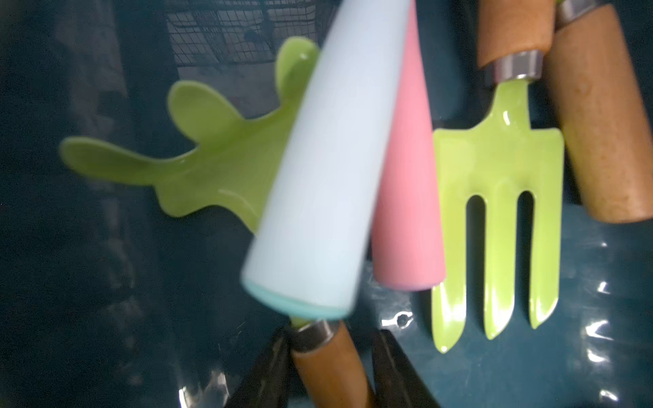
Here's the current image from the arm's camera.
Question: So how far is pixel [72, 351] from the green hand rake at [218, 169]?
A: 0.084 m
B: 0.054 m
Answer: A

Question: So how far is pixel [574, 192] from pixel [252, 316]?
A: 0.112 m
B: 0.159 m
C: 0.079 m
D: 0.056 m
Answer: B

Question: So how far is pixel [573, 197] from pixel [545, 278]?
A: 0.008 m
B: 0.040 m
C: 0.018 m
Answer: B

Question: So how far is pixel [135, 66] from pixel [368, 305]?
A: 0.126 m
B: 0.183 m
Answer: A

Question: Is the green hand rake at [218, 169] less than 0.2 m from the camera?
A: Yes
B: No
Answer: A

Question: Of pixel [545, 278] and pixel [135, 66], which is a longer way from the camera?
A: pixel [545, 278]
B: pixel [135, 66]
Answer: A

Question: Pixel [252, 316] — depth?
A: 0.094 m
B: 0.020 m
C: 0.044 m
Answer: A

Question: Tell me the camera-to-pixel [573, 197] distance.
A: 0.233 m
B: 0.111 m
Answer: B

